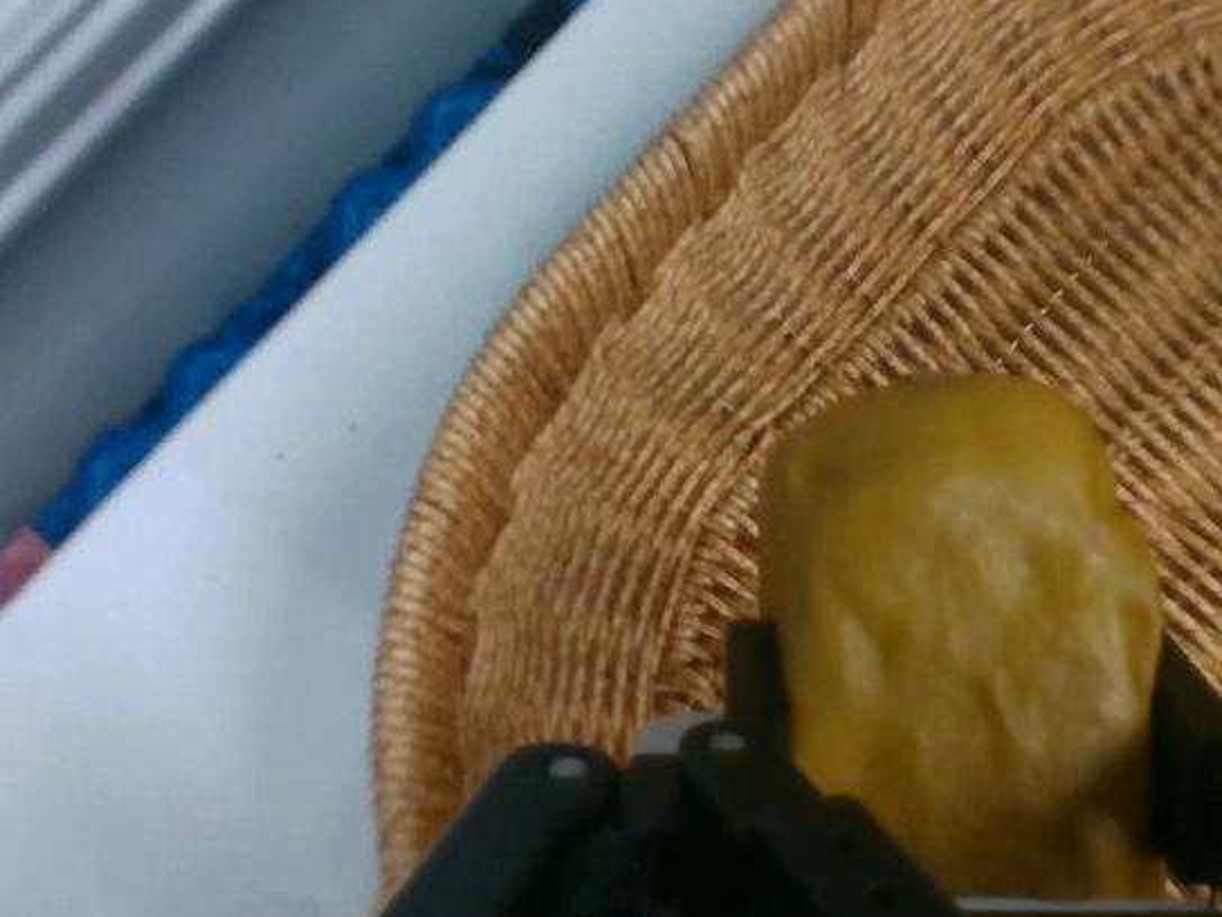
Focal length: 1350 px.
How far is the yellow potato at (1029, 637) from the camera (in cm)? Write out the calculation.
Actual size ≈ 4.3 cm
Opposite edges: (781, 641), (1163, 635)
Size in pixels = √((1163 - 781)² + (641 - 635)²) = 382 px
Distance from the camera = focal length × actual size / size in pixels = 1350 × 4.3 / 382 = 15.2 cm
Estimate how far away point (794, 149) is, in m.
0.285
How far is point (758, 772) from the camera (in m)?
0.125
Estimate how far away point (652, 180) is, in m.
0.257
